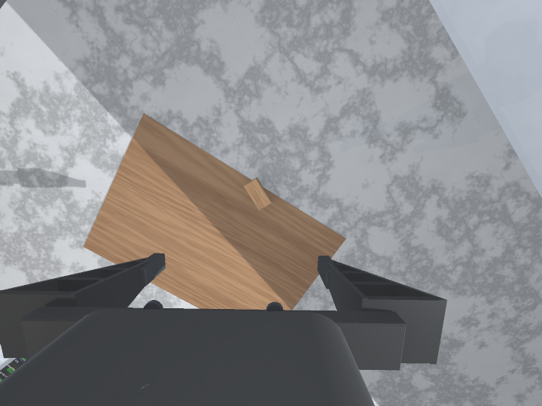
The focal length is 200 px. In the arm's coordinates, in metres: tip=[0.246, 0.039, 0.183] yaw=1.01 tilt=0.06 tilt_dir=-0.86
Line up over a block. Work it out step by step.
Block: pixel (257, 194)
Where the gripper would land: (261, 199)
Error right in the picture ≈ -0.006 m
Error up in the picture ≈ 0.007 m
Picture right, in the arm's axes = (cos(yaw), sin(yaw)) = (cos(1.01), sin(1.01)) = (0.532, 0.847)
Picture up, in the arm's axes = (-sin(yaw), cos(yaw)) = (-0.847, 0.532)
Move = error right × picture right + error up × picture up = -0.006 × (0.532, 0.847) + 0.007 × (-0.847, 0.532) = (-0.009, -0.001) m
Goal = tip + move = (0.246, 0.039) + (-0.009, -0.001) = (0.237, 0.038) m
Distance to move = √((-0.009)² + (-0.001)²) = 0.009 m
Lined up before the move (within 0.02 m)? 0.009 < 0.02, so yes
